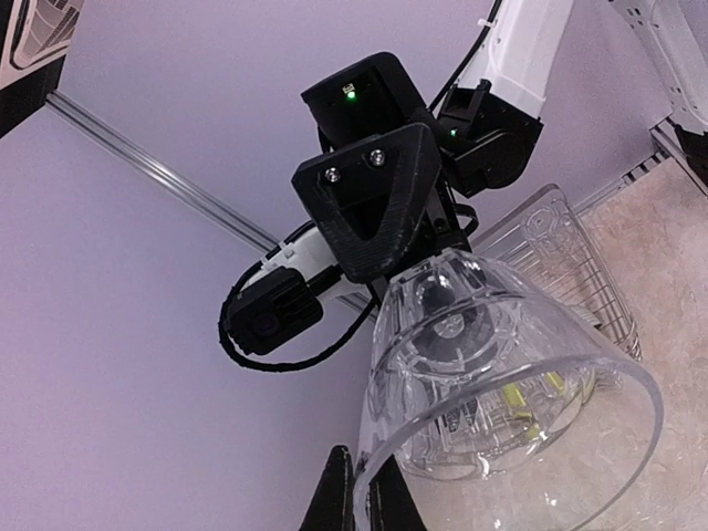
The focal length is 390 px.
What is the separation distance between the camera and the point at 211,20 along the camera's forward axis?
52.0cm

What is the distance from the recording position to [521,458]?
4.57 inches

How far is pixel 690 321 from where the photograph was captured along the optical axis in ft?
1.169

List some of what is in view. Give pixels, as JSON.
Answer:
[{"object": "glass", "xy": [509, 376]}]

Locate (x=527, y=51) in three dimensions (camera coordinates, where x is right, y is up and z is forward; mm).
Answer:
(128, 160, 242)

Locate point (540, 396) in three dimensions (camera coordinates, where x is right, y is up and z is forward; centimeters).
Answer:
(6.5, -4.6, 12.1)

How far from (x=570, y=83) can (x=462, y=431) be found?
60.3 cm

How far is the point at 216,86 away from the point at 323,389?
0.605 meters

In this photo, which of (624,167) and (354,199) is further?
(624,167)

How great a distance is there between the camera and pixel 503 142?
0.246 metres

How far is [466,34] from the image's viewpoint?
0.497 meters

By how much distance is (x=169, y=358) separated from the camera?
1.889 ft

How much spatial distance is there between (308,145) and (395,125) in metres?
0.451

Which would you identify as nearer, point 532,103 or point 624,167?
point 532,103

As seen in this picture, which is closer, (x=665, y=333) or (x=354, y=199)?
(x=354, y=199)

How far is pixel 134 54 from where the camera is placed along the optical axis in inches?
22.16

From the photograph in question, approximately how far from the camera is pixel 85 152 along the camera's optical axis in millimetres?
636

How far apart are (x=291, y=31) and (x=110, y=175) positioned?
448mm
